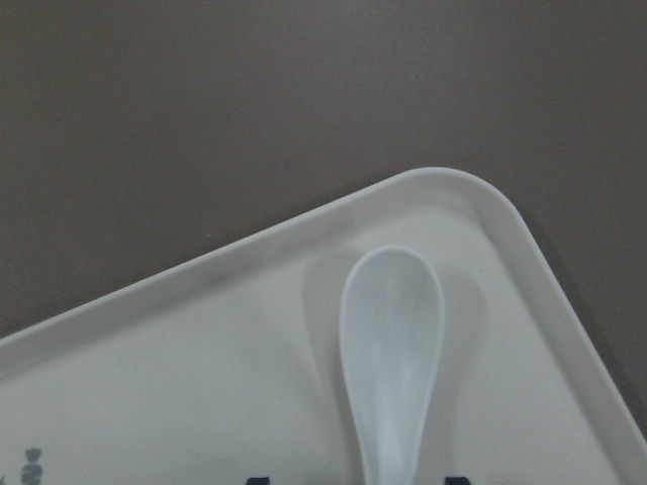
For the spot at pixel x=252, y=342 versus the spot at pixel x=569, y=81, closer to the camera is the spot at pixel x=252, y=342.
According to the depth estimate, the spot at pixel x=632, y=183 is 19.3 cm from the camera.
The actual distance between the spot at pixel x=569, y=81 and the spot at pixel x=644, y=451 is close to 14.9 cm.
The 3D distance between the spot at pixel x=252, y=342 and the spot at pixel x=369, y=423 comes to 5.0 cm.
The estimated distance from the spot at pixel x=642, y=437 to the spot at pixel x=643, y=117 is 13.0 cm.
